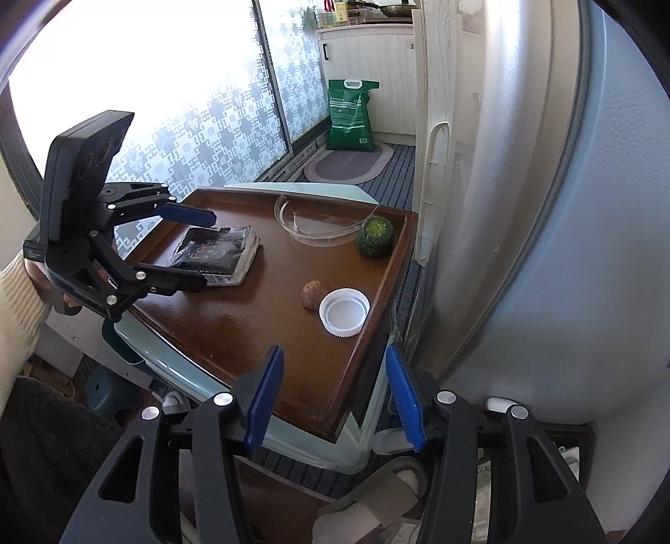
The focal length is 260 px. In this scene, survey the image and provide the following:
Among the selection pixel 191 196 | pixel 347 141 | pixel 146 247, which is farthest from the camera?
pixel 347 141

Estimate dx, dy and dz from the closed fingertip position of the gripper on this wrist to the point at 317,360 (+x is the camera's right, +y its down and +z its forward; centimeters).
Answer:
(-1.1, 1.0, 1.9)

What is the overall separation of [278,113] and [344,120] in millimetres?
409

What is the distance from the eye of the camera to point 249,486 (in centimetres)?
44.0

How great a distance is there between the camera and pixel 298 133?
114.6 centimetres

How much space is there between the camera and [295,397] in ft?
0.441

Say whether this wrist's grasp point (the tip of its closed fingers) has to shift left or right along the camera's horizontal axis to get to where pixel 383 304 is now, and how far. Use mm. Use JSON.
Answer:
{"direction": "right", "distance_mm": 28}

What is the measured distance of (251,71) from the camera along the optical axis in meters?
0.672

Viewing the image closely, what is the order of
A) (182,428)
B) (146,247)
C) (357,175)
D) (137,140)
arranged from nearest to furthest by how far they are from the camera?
(182,428), (146,247), (137,140), (357,175)

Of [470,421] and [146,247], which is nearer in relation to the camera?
[470,421]

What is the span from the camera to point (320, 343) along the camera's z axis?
155 millimetres

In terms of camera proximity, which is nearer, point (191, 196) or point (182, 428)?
point (182, 428)

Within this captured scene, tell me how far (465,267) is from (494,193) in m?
0.048

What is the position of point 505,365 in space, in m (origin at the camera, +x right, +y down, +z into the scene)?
(0.139, 0.068, 0.167)

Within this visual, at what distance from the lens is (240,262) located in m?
0.185

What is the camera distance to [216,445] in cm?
5.3

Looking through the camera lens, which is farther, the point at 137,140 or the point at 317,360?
the point at 137,140

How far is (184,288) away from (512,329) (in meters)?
0.229

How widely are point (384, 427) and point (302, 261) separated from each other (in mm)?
447

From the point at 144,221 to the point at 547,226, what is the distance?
0.752 meters

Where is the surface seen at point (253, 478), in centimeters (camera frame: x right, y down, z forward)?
(-18.7, 45.6, 44.5)

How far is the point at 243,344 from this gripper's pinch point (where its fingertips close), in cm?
6.8

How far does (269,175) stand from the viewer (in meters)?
0.979

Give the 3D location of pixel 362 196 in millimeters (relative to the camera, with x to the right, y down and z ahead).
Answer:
(30, -94, 268)

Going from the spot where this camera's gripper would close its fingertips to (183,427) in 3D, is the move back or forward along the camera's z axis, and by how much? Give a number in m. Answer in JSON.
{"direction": "back", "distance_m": 0.068}

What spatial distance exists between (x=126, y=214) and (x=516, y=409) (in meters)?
0.278

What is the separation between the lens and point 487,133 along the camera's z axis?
7.1 centimetres
